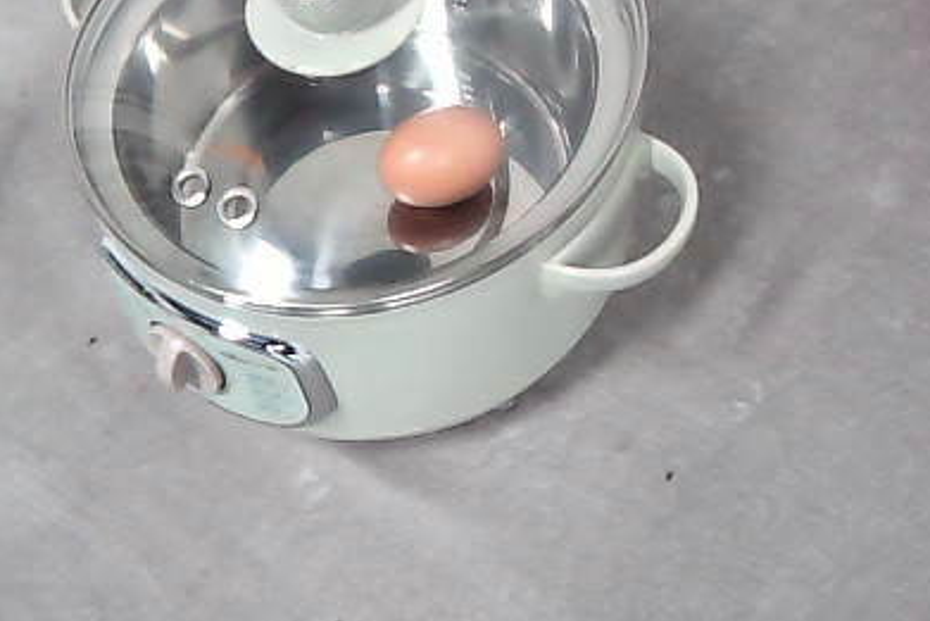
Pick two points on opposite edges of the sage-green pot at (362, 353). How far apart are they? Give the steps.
Actual size: about 22.4 cm
Opposite edges: (98, 224), (645, 62)
Size in pixels = sqrt((645 - 98)^2 + (224 - 62)^2) = 570 px
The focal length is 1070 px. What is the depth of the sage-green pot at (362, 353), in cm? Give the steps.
Depth = focal length * actual size / size in pixels = 1070 * 22.4 / 570 = 42.0 cm
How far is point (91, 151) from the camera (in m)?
0.455
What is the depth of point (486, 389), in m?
0.468
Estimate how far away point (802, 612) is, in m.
0.459
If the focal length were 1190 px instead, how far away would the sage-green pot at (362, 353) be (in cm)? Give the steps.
Depth = focal length * actual size / size in pixels = 1190 * 22.4 / 570 = 46.8 cm
